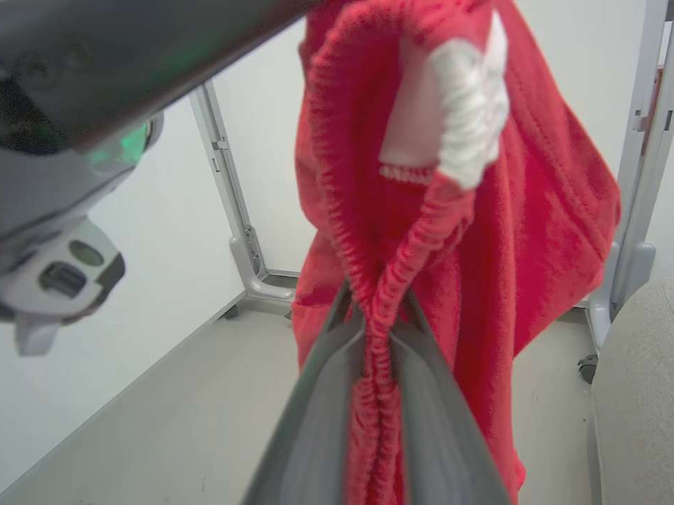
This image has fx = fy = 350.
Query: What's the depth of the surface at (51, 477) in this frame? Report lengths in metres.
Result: 0.694 metres.
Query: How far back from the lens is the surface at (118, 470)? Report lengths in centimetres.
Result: 68.4 centimetres.
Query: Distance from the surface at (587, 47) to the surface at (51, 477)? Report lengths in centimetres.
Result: 130.9 centimetres.
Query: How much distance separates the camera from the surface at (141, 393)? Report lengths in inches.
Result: 33.9 inches.
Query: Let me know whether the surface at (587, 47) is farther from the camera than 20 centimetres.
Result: Yes.
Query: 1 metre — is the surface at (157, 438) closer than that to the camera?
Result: Yes.
